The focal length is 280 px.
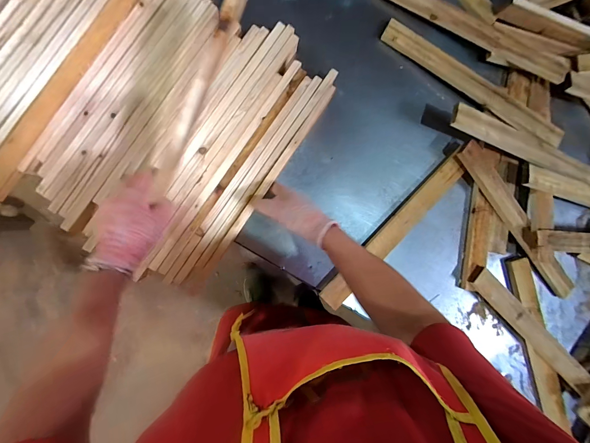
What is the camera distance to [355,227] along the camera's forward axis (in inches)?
25.30

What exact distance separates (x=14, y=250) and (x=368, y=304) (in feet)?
5.003

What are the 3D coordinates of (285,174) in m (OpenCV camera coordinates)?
(-0.021, -0.107, 0.631)

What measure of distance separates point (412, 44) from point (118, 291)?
788 mm

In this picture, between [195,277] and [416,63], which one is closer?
[195,277]

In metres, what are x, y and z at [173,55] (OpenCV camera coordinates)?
(-0.239, -0.328, 0.545)

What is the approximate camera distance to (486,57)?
0.703 m

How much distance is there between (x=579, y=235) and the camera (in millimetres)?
670

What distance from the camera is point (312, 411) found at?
23.5 centimetres

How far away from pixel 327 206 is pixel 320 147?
0.447ft

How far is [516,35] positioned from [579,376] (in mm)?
889

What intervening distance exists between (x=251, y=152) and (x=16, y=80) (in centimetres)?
40.0

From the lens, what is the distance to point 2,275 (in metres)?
1.185

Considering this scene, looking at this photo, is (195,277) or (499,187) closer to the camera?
(195,277)

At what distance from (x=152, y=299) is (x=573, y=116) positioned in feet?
5.446

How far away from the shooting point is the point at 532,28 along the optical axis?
71.5cm

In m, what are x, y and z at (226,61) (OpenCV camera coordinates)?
(-0.139, -0.324, 0.557)

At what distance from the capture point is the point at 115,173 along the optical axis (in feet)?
1.717

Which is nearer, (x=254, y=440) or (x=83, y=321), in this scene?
(x=254, y=440)

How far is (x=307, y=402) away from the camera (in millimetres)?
243

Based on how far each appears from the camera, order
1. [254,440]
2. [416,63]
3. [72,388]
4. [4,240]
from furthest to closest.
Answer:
1. [4,240]
2. [416,63]
3. [72,388]
4. [254,440]

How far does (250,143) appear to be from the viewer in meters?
0.560

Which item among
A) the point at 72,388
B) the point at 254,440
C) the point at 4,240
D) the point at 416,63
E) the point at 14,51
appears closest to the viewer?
the point at 254,440
